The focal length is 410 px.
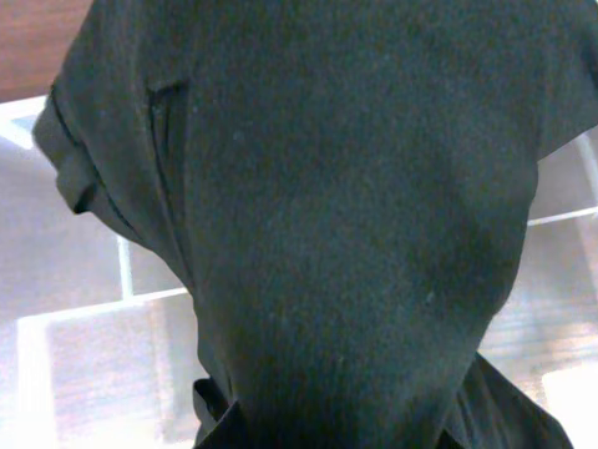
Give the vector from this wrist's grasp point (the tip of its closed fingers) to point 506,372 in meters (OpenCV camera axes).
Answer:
(0.134, 0.067, 0.169)

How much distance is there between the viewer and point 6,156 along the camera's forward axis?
0.217 meters

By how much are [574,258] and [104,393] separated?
351 millimetres

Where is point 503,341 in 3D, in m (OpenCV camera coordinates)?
(0.142, 0.081, 0.267)

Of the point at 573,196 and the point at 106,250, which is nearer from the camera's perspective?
the point at 573,196

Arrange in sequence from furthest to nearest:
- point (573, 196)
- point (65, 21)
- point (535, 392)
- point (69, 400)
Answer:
point (65, 21) > point (69, 400) > point (573, 196) > point (535, 392)

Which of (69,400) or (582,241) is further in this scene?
(69,400)

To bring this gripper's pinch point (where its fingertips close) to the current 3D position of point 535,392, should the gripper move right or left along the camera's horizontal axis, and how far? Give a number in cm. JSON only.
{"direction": "right", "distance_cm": 15.2}

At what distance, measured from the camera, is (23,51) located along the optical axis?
1.210 ft

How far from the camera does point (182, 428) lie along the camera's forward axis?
11.32 inches

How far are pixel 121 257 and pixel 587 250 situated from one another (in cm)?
34.3

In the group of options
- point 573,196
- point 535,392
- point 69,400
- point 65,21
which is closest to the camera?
point 535,392

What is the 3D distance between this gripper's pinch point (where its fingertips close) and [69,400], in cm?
28.5

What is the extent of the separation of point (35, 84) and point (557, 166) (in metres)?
0.429

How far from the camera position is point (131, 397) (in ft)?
0.973

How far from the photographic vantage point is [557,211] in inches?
10.97

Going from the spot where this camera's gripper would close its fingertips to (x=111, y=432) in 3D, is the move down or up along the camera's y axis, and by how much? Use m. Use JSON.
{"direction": "down", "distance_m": 0.112}

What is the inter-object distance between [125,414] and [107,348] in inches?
1.90

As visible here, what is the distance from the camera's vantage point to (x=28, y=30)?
14.66 inches

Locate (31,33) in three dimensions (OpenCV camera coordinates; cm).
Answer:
(-23.2, -16.7, 37.1)

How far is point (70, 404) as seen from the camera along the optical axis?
0.302m

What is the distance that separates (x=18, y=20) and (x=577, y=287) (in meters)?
0.507

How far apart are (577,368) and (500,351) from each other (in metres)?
0.053

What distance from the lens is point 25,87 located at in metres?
0.361

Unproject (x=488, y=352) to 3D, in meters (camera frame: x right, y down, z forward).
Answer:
(0.131, 0.088, 0.267)

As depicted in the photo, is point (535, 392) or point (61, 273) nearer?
point (535, 392)

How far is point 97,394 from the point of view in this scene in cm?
30.0
